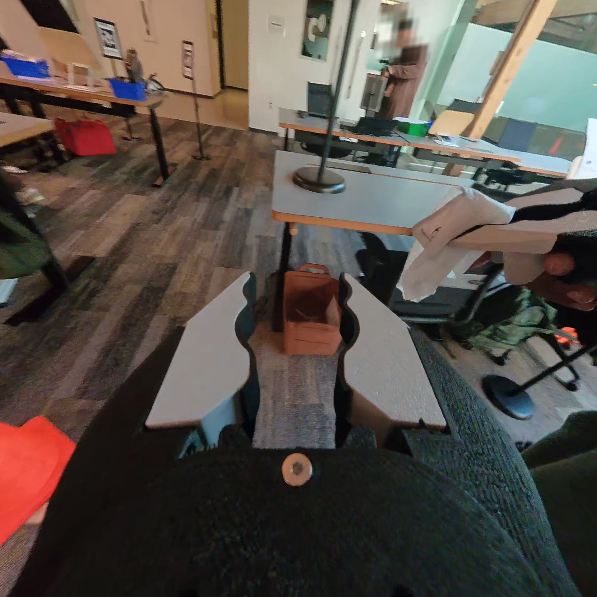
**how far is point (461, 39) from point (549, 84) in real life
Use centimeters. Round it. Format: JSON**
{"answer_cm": 171}

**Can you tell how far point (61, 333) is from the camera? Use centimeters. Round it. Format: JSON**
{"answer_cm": 129}

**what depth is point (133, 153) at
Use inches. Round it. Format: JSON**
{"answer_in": 124}

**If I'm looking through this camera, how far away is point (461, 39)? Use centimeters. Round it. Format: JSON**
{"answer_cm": 370}

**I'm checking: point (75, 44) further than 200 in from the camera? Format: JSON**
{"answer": false}

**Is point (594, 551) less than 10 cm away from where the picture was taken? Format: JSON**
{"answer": false}

